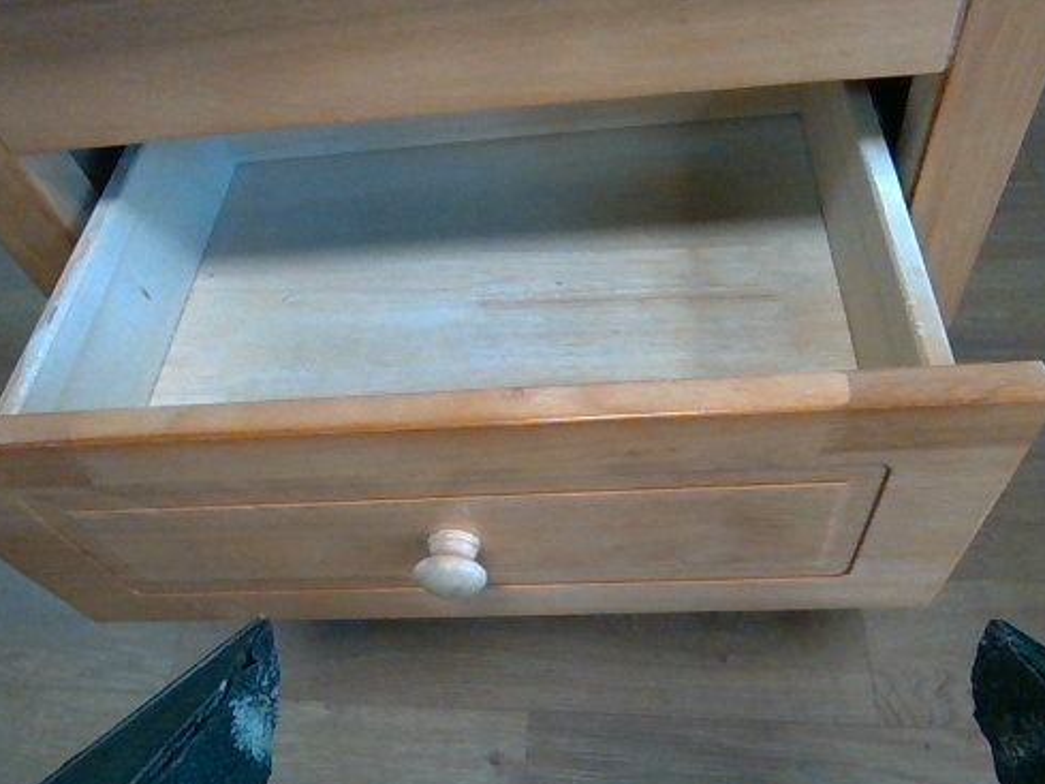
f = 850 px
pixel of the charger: Not visible.
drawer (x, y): 498,464
